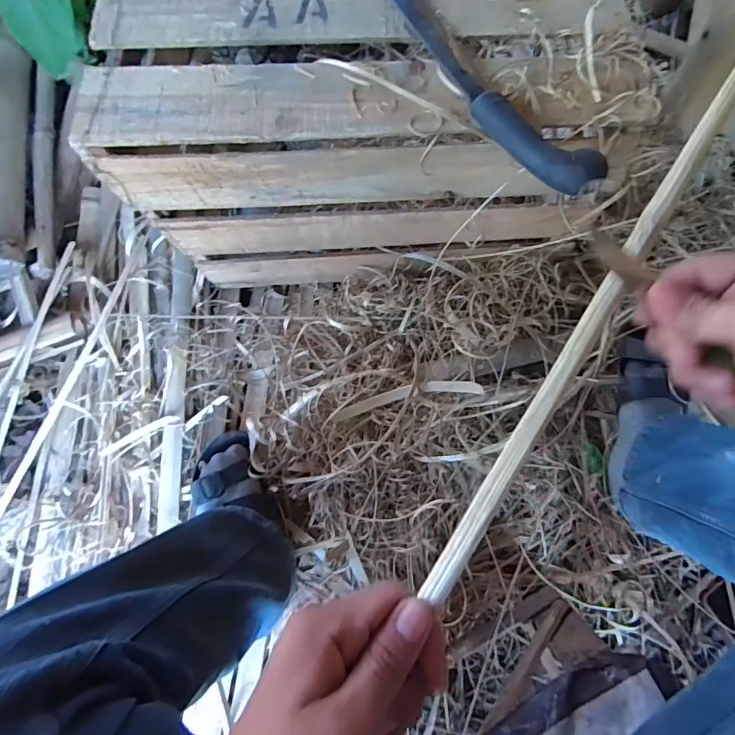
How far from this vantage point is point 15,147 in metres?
0.779

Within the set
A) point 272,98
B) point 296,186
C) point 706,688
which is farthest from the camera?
point 296,186

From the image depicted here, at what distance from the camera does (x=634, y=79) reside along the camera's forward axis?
0.404 m

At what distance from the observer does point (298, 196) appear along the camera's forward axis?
51.6 cm

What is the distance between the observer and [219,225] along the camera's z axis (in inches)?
22.62

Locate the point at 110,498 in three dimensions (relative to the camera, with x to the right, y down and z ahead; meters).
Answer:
(-0.381, 0.188, 0.740)

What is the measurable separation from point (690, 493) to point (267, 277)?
65.2cm

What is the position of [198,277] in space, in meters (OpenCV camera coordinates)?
(-0.288, -0.164, 0.787)

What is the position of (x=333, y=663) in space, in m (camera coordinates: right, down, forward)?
(-0.012, 0.120, 0.201)

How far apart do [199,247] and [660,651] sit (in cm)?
86.4

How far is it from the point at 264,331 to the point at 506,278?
40.3 cm

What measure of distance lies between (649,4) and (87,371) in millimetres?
1357

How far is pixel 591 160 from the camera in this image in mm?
360

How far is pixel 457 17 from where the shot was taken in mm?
435

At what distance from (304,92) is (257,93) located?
48 mm

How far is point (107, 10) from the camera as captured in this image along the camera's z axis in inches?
18.22

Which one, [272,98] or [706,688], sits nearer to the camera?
[706,688]

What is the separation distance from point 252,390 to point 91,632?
1.483ft

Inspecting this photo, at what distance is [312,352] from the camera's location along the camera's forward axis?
710 millimetres

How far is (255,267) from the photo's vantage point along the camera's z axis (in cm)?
70.9

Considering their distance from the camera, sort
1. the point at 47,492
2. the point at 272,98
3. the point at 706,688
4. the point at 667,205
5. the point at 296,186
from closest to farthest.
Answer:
the point at 667,205, the point at 706,688, the point at 272,98, the point at 296,186, the point at 47,492

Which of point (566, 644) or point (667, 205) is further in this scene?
point (566, 644)

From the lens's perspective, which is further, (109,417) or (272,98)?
(109,417)
